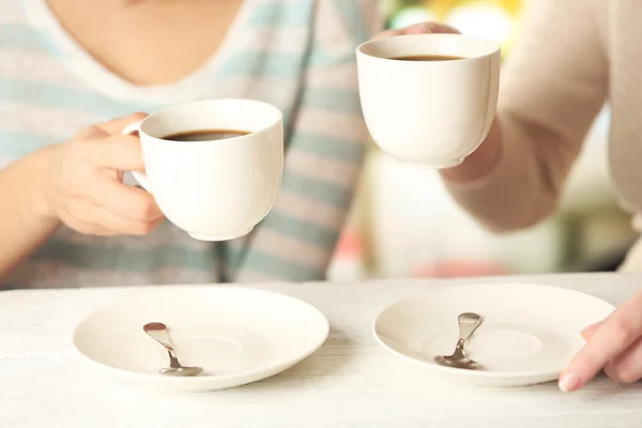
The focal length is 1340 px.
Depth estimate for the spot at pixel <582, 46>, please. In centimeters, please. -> 114 centimeters.
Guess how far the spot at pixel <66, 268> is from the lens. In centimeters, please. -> 114 centimeters.
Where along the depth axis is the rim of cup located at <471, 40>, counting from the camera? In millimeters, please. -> 869 millimeters.
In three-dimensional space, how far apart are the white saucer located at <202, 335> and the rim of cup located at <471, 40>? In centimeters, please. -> 26 centimeters.
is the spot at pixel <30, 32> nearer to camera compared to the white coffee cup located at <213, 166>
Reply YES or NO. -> NO.
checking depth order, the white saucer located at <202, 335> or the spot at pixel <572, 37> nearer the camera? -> The white saucer located at <202, 335>.
